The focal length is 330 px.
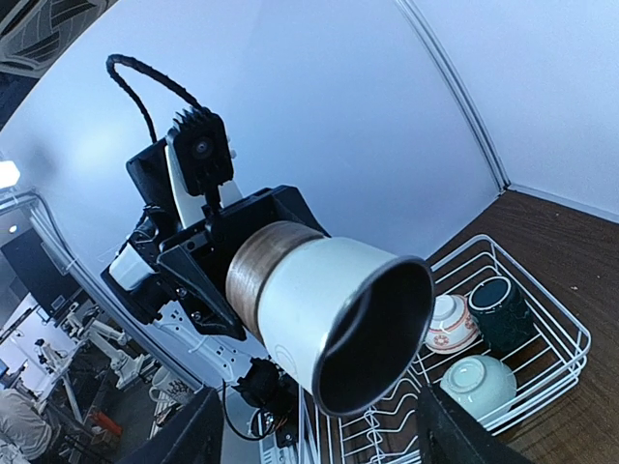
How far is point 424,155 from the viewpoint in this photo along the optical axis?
75.4cm

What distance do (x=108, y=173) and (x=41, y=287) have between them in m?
0.359

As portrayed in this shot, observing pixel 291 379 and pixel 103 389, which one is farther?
pixel 103 389

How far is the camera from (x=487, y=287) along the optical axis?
17.05 inches

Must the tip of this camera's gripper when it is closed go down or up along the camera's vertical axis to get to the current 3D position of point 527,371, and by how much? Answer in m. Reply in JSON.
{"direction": "down", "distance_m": 0.155}

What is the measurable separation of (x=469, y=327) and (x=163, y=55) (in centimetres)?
78.5

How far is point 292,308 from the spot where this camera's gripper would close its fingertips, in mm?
40

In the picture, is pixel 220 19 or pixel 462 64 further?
pixel 462 64

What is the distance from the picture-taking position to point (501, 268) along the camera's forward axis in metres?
0.577

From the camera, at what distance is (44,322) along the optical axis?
2924mm

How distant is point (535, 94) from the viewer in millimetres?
504

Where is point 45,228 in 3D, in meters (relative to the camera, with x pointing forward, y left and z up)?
(0.619, 0.659, 0.003)

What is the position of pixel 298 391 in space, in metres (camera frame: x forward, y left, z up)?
(0.636, 0.033, -0.342)

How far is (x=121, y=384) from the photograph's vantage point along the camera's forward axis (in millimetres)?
1157

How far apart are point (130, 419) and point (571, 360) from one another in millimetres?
3563

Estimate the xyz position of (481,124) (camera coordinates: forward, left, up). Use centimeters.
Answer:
(73.9, -43.0, 27.2)

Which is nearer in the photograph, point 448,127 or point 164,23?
point 164,23

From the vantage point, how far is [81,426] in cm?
222.7

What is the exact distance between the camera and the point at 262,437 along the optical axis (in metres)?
0.584

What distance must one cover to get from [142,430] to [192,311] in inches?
120.41

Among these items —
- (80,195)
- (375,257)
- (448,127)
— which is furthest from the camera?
(448,127)

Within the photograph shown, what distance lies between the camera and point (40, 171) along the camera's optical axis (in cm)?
58.8

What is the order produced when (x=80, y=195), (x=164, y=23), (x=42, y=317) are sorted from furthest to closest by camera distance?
(x=42, y=317)
(x=80, y=195)
(x=164, y=23)

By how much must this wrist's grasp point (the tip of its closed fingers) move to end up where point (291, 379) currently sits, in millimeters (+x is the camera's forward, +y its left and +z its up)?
(574, 51, -272)

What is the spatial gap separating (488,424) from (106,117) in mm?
886

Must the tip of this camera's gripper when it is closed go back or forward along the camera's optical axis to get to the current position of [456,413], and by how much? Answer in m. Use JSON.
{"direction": "back", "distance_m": 0.022}

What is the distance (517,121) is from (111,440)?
12.441 feet
